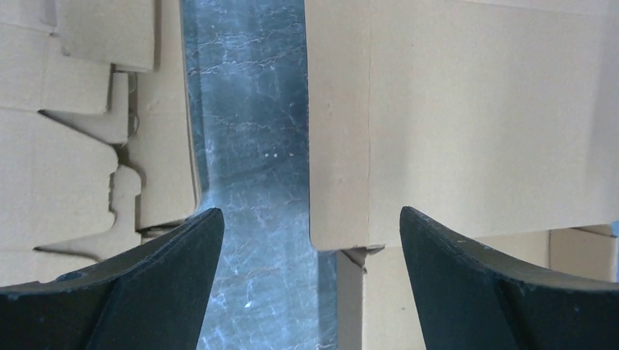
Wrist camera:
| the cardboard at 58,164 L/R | left |
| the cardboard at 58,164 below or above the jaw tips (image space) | above |
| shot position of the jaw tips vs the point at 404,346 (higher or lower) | higher |
